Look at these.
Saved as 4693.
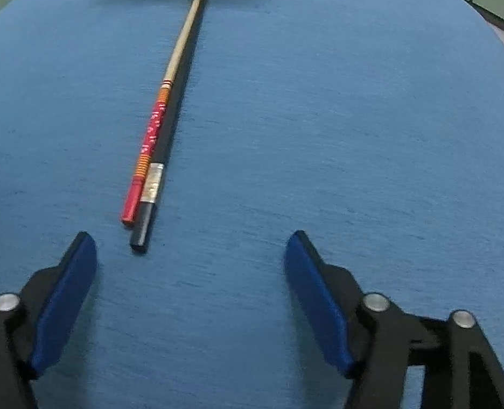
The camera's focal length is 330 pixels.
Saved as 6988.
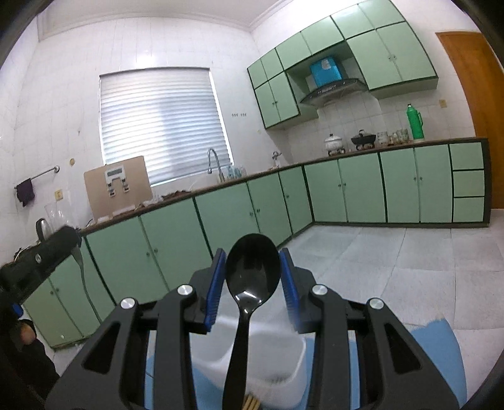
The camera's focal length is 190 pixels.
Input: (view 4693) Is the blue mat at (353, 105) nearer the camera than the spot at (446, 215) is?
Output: no
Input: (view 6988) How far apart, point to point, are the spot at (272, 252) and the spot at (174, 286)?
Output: 144.8 cm
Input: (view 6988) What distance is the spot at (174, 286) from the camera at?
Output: 129.8 cm
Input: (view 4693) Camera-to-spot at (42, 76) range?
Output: 18.2 cm
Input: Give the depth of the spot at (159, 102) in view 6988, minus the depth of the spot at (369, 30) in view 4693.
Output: 150.6 cm
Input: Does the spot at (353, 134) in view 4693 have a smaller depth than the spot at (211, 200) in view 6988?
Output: yes
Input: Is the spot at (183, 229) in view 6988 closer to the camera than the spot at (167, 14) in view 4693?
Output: no
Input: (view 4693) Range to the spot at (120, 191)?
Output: 14.0 cm
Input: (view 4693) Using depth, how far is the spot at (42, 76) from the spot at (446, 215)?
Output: 26.1 cm
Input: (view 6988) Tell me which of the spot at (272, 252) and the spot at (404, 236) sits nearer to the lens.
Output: the spot at (272, 252)
